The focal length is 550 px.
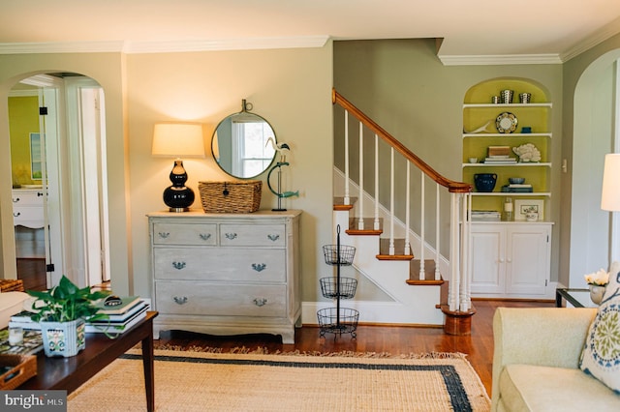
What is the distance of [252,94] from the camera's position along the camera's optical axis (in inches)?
168

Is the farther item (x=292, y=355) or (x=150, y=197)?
(x=150, y=197)

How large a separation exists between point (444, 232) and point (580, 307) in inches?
98.8

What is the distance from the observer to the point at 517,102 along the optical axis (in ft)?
17.2

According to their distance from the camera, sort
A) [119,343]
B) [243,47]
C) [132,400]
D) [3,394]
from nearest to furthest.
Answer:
[3,394], [119,343], [132,400], [243,47]

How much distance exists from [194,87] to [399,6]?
1.77 meters

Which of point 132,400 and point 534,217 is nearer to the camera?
point 132,400

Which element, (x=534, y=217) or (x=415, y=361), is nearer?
(x=415, y=361)

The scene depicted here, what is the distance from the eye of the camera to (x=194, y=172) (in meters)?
4.38

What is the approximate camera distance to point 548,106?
5.08m

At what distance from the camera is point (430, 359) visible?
3602 mm

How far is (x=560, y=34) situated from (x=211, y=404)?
3.57m

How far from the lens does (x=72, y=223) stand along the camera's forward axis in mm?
5594

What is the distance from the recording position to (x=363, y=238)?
4.32 m

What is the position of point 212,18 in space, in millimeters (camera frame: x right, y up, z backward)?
(-639, 1230, -3594)

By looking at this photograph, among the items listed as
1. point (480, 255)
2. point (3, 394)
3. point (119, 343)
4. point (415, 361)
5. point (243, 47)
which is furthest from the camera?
point (480, 255)

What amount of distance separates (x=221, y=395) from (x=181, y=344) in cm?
96

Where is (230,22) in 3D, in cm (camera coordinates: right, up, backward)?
(-54, 124, -369)

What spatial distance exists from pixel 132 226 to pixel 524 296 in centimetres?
358

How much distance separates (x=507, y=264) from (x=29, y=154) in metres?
6.19

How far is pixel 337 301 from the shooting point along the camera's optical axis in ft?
13.5

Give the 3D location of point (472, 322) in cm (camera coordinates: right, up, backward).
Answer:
(132, -95, -444)

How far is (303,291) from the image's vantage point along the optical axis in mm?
4355
